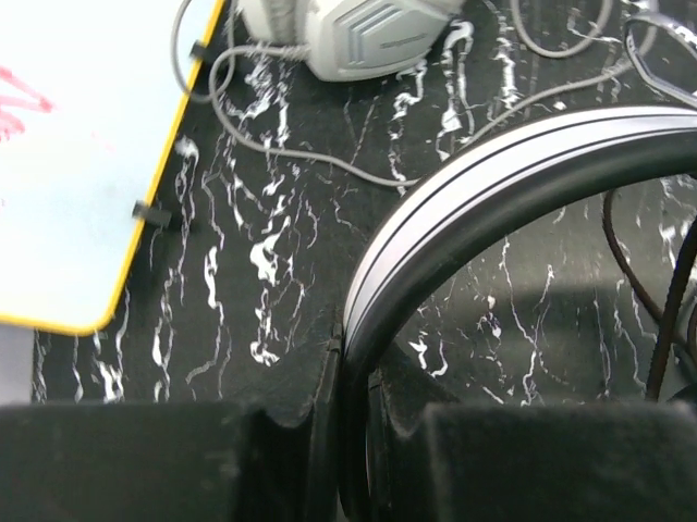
The surface at (459, 305) appears at a camera distance of thirty-five centimetres.
In the depth comparison of the surface at (331, 395) and the surface at (469, 436), the closer one is the surface at (469, 436).
Of the surface at (449, 175) and the surface at (278, 32), the one with the larger depth is the surface at (278, 32).
From the viewpoint of this photo, the surface at (235, 319) is forty centimetres away.
From the look of it, the surface at (148, 347) is forty-three centimetres from the camera.
The surface at (148, 347) lies at a distance from the surface at (469, 436) of about forty-four centimetres.
Taking depth into account, the surface at (449, 175) and the surface at (235, 319) are thirty-three centimetres apart.
The surface at (278, 32) lies at a distance from the surface at (459, 305) of about twenty-four centimetres.
